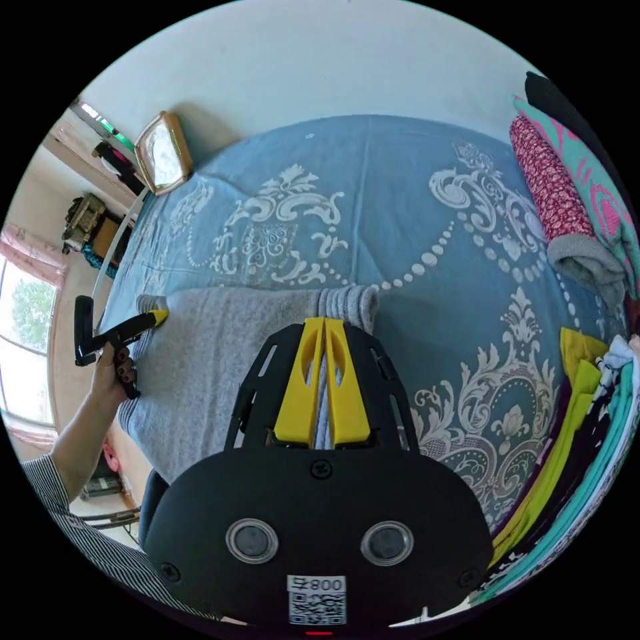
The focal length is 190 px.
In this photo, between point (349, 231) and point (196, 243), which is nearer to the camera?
point (349, 231)

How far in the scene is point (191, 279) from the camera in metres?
0.380

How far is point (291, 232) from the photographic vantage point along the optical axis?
0.315m

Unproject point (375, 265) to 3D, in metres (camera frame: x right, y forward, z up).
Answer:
(0.077, 0.256, 0.088)

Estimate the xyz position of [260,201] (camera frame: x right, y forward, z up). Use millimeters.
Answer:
(-143, 360, 283)

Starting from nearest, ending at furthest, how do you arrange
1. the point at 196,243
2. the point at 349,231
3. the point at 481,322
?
the point at 481,322, the point at 349,231, the point at 196,243

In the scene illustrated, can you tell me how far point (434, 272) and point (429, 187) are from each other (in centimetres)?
18.9

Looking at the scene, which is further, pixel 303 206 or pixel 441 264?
pixel 303 206

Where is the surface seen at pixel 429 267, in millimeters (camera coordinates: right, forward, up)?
(151, 233, 82)

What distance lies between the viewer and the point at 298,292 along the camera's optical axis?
24.5 centimetres

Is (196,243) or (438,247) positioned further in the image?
(196,243)

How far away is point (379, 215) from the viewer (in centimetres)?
27.3

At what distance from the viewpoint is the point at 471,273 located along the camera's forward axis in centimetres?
21.2

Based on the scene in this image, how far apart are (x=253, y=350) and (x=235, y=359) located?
32 millimetres

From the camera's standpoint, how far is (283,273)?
0.981 ft

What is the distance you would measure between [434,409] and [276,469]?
0.724ft

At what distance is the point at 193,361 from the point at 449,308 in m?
0.410

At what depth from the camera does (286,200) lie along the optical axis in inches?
13.31

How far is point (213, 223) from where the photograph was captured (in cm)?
40.4

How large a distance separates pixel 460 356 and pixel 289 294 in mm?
240

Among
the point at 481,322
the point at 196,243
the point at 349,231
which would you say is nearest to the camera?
the point at 481,322

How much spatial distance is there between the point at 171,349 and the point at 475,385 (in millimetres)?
521

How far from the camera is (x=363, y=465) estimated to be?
0.046 meters
